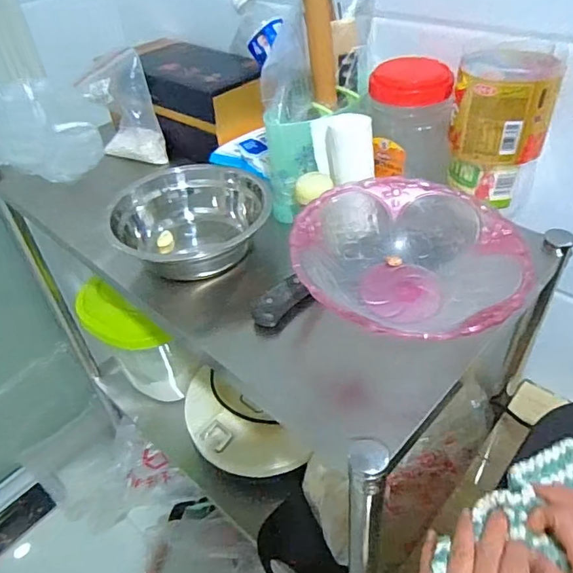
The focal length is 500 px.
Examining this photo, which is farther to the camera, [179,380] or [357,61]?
[179,380]

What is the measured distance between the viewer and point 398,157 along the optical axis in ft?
1.91

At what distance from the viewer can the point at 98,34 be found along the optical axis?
3.043 ft

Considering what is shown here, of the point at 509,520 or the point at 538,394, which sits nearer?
the point at 509,520

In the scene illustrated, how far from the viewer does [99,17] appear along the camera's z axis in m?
0.92

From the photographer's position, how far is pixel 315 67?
57.7 centimetres

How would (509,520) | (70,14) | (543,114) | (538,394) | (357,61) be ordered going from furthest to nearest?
(70,14)
(538,394)
(357,61)
(543,114)
(509,520)

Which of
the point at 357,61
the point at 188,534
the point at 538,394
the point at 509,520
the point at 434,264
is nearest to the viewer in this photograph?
the point at 509,520

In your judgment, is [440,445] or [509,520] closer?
[509,520]

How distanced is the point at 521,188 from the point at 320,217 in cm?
23.7

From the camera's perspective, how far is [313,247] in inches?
20.29

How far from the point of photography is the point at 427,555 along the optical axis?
15.13 inches

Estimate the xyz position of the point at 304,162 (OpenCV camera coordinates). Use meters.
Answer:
(0.022, -0.150, 0.606)

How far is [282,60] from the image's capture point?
22.67 inches

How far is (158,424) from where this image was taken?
1104 mm

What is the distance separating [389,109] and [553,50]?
0.17 metres

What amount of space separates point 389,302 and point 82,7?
795mm

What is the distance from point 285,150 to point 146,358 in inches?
22.57

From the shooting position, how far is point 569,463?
0.42 m

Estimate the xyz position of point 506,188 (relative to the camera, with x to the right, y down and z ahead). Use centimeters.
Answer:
(24.0, -10.7, 54.8)

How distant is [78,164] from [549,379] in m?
0.75

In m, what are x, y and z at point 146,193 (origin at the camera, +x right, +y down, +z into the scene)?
(-0.166, -0.110, 0.587)

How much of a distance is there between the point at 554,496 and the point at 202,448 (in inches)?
24.33
